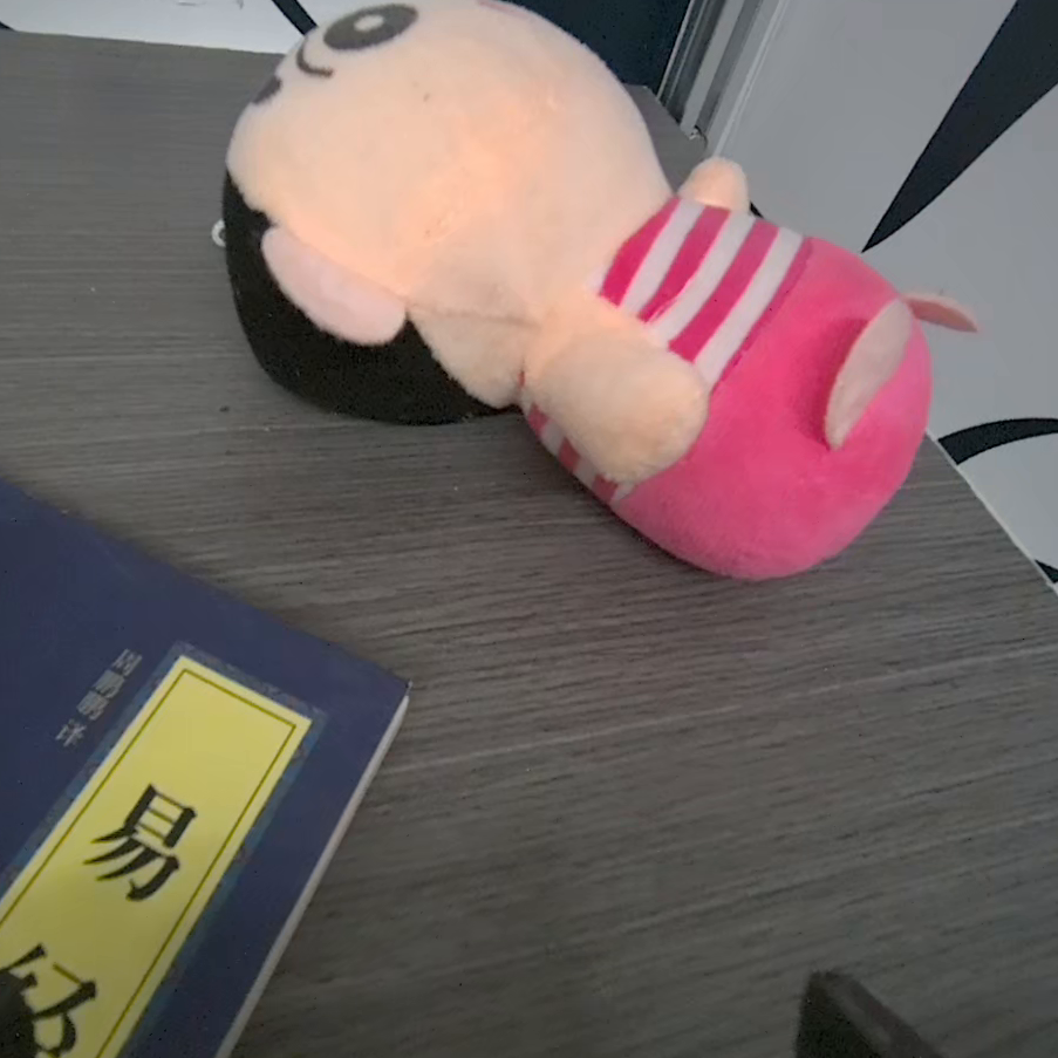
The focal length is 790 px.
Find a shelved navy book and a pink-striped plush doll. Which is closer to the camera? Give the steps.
Shelved navy book: at (137, 748), depth: about 14.5 cm
Pink-striped plush doll: at (708, 357), depth: about 17.4 cm
Compare the depths: 14.5 < 17.4
Closer to the camera: shelved navy book
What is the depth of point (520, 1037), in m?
0.138
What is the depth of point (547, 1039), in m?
0.138
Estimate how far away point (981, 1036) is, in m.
0.152
